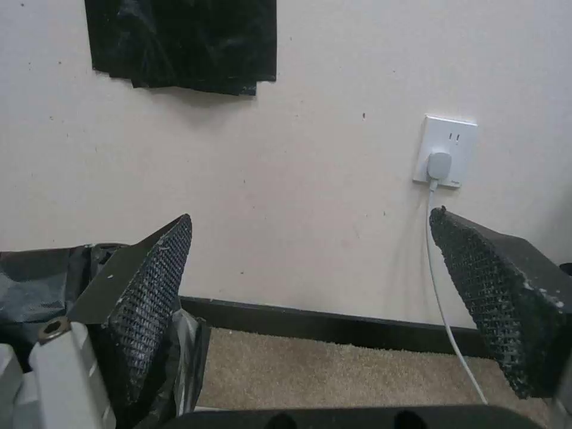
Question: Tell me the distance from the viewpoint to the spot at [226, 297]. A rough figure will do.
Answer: About 25in

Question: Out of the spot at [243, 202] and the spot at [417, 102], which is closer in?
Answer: The spot at [417, 102]

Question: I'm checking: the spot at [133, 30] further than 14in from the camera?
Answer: Yes

